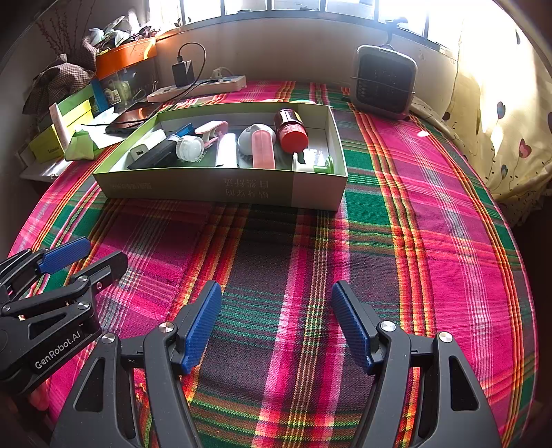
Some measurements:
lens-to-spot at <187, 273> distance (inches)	5
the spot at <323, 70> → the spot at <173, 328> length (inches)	24
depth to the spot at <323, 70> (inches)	17
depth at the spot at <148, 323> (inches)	4
